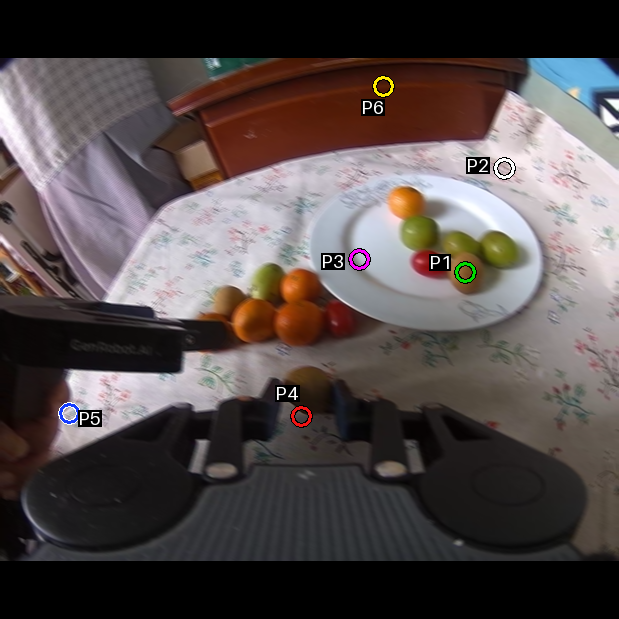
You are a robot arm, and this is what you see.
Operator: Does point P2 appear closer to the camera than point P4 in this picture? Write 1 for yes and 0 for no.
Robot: 0
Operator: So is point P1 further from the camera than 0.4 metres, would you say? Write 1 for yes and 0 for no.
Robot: 0
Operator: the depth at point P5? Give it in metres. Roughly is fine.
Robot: 0.21 metres
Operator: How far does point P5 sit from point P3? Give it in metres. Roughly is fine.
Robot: 0.32 metres
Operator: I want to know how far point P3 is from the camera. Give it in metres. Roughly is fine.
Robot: 0.23 metres
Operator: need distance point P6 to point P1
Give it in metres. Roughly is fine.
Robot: 0.27 metres
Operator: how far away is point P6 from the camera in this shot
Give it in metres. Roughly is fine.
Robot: 0.26 metres
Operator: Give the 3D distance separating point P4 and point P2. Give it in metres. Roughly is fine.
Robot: 0.37 metres
